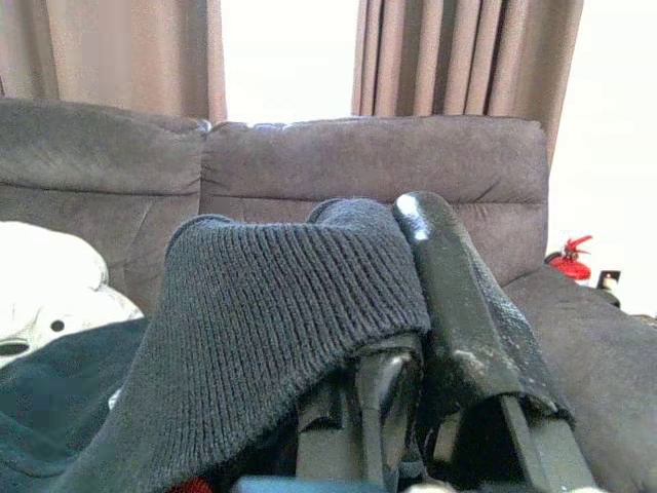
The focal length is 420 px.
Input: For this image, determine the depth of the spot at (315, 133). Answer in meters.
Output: 0.929
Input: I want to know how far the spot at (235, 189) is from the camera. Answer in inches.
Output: 36.9
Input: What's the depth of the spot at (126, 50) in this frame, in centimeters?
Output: 98.6
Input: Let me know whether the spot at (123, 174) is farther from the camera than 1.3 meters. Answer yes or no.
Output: no
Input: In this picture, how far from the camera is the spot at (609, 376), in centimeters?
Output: 65.5
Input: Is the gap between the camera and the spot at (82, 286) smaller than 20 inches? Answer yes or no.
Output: no
